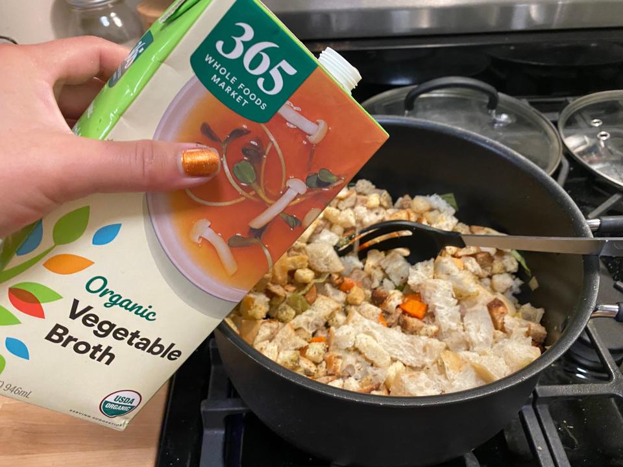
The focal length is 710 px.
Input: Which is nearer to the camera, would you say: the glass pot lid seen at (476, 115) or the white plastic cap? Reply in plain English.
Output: The white plastic cap is nearer the lens.
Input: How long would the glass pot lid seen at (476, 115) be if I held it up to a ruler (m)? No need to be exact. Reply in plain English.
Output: Roughly 0.23m.
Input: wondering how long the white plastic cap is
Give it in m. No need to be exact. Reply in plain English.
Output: My estimate is 0.03m.
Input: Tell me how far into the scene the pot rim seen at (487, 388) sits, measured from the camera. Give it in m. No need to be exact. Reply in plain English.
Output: Around 0.47m.
